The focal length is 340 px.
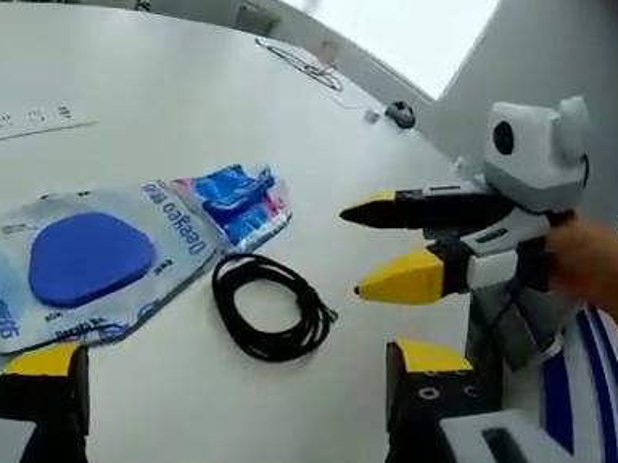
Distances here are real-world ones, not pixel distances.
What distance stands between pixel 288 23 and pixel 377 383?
2500mm

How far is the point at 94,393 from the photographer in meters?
0.170

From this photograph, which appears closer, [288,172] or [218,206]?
[218,206]

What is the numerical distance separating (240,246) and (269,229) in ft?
0.193

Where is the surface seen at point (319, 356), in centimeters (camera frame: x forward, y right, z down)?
(30.9, 1.4, 11.9)

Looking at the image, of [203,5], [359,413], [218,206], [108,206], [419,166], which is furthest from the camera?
[203,5]

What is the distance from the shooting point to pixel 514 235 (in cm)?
18.3

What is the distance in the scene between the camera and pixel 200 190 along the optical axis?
1.181 ft

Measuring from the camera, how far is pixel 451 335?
471 millimetres

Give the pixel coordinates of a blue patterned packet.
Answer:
(237,200)

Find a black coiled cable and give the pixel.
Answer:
(269, 307)

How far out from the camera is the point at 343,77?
64.38 inches

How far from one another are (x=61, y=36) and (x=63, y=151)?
1.314 ft

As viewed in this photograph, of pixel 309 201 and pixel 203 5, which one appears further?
pixel 203 5

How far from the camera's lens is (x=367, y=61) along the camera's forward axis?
206.4cm

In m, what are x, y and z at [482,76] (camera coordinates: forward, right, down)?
(1.800, 1.157, -0.925)

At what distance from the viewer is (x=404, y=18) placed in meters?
1.879

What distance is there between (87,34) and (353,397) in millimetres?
786

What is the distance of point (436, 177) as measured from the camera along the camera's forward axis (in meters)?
1.135
